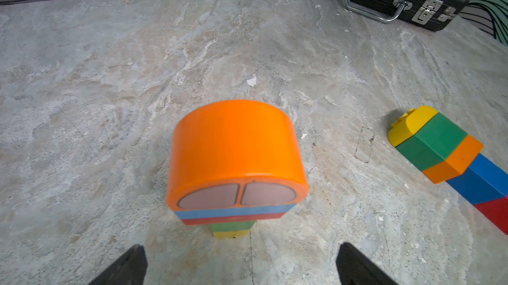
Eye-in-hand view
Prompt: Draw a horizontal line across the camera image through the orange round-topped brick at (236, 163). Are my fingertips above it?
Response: No.

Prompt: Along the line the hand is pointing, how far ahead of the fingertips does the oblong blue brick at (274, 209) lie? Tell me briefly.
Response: 1.0 centimeters from the fingertips.

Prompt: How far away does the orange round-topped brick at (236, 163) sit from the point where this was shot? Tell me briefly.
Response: About 6.3 centimeters.

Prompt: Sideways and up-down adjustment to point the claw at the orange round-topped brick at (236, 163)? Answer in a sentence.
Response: Slide 0.2 centimeters left and 5.3 centimeters up.

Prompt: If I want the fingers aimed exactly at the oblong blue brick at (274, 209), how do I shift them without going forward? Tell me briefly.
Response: Approximately 1.6 centimeters right and 1.6 centimeters up.

